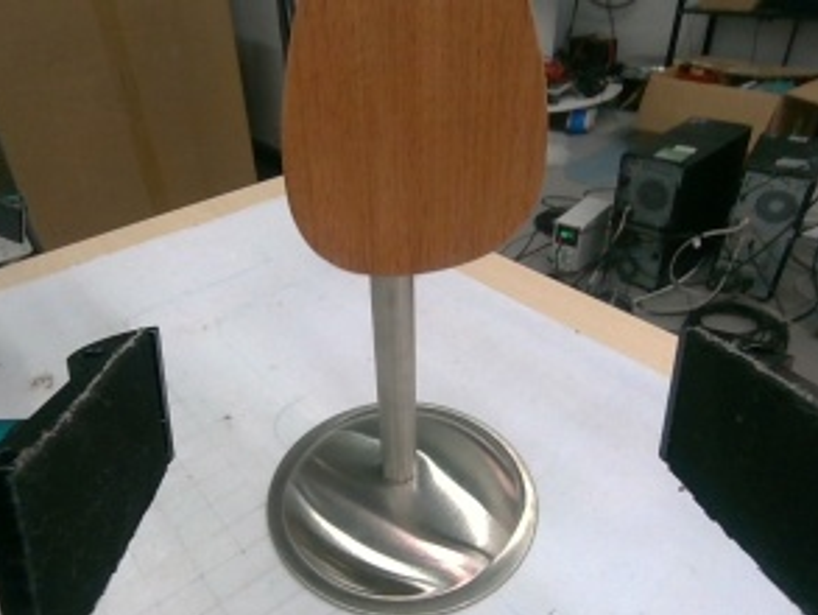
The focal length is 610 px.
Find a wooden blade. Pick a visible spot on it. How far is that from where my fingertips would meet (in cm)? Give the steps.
Where the fingertips would meet: pixel (399, 370), depth ≈ 11.2 cm
Wooden blade: pixel (414, 118), depth ≈ 18.9 cm
Ahead = object depth - fingertip depth = 18.9 - 11.2 = 7.7 cm
Right of the fingertips ≈ 1.1 cm
Down from the fingertips ≈ -7.4 cm
Distance = sqrt(ahead^2 + right^2 + down^2) = sqrt(7.7^2 + 1.1^2 + (-7.4)^2) = 10.7 cm
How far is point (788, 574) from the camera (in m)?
0.072
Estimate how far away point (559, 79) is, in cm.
269.0
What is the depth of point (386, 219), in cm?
20.7
